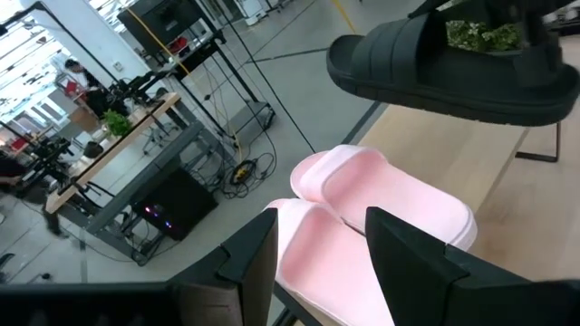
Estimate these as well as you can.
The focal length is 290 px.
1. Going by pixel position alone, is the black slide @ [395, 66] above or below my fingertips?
above
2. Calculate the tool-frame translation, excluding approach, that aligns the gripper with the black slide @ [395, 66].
right: 3.4 inches and up: 1.9 inches
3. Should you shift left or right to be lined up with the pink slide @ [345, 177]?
right
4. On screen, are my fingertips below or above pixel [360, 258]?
above
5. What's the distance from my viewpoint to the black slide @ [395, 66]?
10.9 inches
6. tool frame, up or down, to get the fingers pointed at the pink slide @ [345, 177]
down
